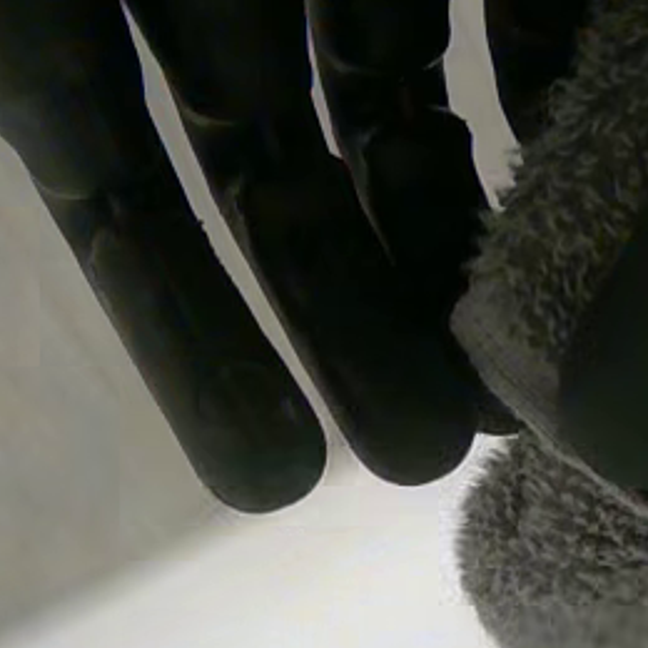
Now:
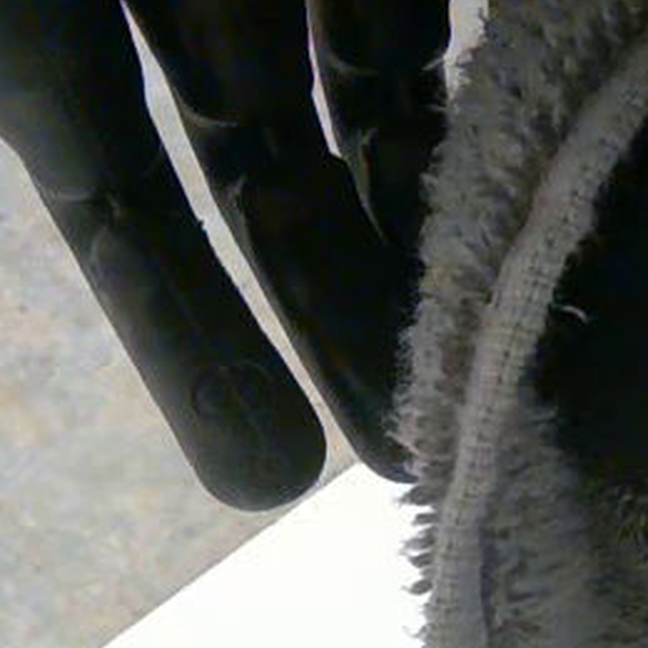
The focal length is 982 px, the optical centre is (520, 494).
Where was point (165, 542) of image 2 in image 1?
out of view
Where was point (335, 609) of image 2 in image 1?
out of view
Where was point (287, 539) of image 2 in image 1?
out of view
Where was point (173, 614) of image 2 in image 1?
out of view
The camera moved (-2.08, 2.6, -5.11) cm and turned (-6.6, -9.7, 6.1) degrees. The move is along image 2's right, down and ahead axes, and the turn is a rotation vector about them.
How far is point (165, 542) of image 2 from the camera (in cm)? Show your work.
Same point in image 1: out of view, so can't triangulate
Depth by eye ≈ 65.4 cm
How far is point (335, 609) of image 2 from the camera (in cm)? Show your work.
Same point in image 1: out of view, so can't triangulate
Depth by eye ≈ 53.8 cm
